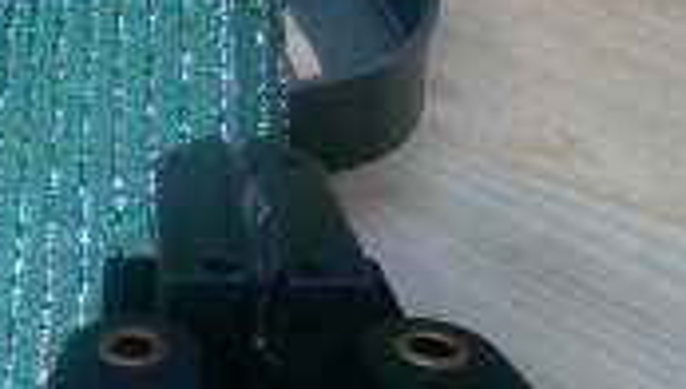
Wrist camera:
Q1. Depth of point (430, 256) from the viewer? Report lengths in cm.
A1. 22.9 cm

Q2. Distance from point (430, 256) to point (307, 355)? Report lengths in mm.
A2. 150 mm

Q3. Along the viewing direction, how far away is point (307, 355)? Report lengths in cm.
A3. 8.0 cm

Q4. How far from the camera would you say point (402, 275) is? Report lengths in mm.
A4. 226 mm

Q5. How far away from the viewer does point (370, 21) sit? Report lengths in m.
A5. 0.263 m

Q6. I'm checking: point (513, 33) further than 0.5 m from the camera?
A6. Nope

